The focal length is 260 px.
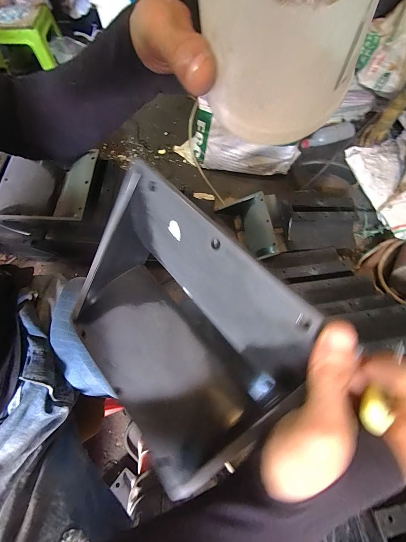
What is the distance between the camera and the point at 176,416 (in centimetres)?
27.8

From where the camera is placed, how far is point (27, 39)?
1.132 meters

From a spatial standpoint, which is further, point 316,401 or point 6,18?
point 6,18

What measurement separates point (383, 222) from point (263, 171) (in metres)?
0.474

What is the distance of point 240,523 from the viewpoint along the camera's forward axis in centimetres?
14.5

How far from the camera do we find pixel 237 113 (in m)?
0.139

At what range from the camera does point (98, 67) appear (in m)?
0.229

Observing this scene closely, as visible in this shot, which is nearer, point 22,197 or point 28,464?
point 28,464

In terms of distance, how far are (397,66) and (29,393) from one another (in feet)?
4.648

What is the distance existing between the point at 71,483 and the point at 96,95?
44.9 cm

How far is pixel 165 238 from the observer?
24.7cm

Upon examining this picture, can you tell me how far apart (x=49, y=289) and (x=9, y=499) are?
0.262 metres

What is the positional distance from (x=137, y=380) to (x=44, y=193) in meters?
0.672

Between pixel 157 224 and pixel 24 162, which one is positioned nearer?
pixel 157 224

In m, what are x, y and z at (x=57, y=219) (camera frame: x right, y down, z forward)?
(-0.363, -0.128, 0.640)

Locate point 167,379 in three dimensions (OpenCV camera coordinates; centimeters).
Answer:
(-3.7, 11.5, 27.3)

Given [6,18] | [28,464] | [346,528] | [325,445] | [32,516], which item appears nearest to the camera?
[325,445]

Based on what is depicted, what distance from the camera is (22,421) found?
327 mm

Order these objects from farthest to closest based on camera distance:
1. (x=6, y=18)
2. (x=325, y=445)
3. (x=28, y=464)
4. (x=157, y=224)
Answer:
(x=6, y=18) → (x=28, y=464) → (x=157, y=224) → (x=325, y=445)

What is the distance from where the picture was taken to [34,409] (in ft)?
1.078

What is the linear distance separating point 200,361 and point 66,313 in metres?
0.206

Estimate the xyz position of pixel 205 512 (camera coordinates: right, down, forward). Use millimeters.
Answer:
(2, 148, 157)

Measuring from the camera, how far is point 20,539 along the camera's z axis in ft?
0.886
